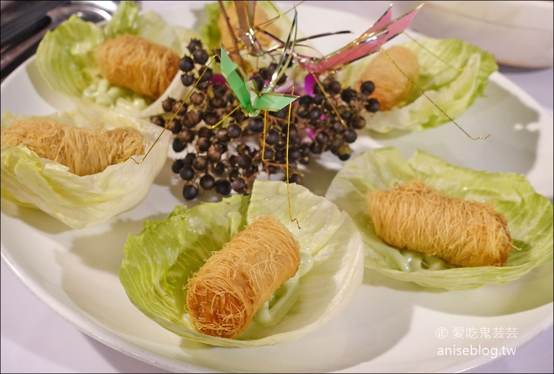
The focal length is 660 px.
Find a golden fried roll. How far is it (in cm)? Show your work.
Pixel: (440, 225)
Edges: (367, 203), (512, 247)
Size in the image = √((512 − 367)² + (247 − 203)²) = 152 px
Actual size ≈ 7.9 cm
Distance = focal length × actual size / size in the image = 660 × 7.9 / 152 = 34.3 cm
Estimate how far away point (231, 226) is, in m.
0.341
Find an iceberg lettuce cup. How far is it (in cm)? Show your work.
Pixel: (217, 228)
Edges: (119, 271), (363, 256)
Size in the image = √((363 − 119)² + (271 − 256)²) = 244 px
Actual size ≈ 12.1 cm
Distance = focal length × actual size / size in the image = 660 × 12.1 / 244 = 32.7 cm
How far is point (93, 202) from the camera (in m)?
0.338
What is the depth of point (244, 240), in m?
0.314
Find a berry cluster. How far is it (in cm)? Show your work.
Pixel: (259, 136)
Edges: (154, 122), (377, 109)
Size in the image = √((377 − 154)² + (122 − 109)²) = 223 px
Actual size ≈ 13.0 cm
Distance = focal length × actual size / size in the image = 660 × 13.0 / 223 = 38.5 cm
